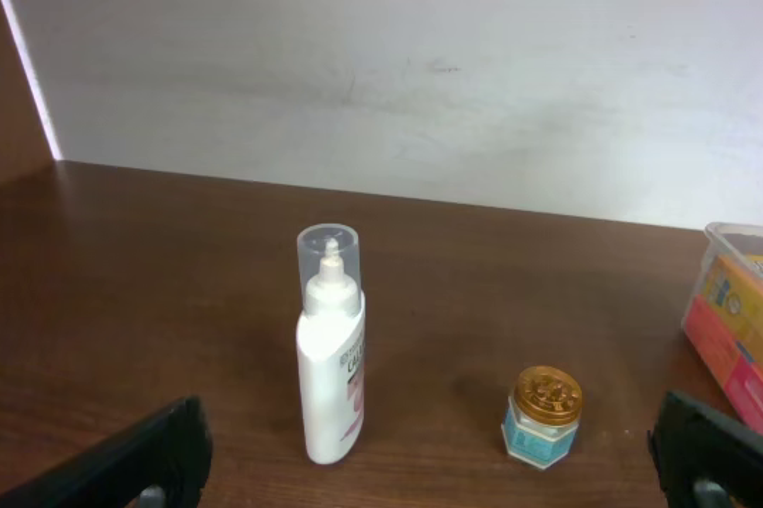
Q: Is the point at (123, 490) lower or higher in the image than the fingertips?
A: The point at (123, 490) is lower in the image.
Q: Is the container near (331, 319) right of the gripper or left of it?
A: From what I can see, left.
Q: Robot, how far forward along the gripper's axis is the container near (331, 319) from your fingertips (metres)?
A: About 0.120 m, forward only.
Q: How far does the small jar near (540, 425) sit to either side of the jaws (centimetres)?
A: Probably 6.1 cm right.
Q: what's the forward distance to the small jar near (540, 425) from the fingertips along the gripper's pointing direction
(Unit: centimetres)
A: About 12.5 cm, forward only.
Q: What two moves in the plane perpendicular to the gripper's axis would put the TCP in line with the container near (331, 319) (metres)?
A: It's 0.051 m left and 0.057 m down.
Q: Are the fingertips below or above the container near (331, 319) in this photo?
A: The fingertips appear below the container near (331, 319) in the photo.
